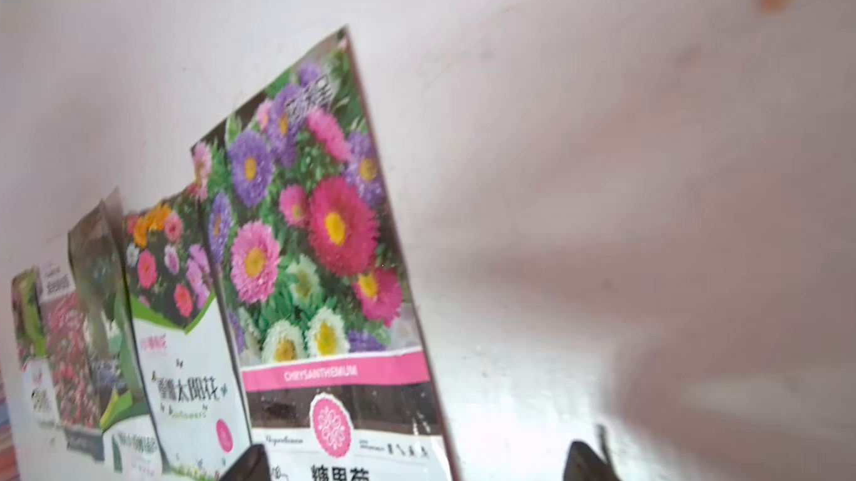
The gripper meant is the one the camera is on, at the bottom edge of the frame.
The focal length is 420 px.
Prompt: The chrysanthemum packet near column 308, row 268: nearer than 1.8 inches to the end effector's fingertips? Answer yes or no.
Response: No.

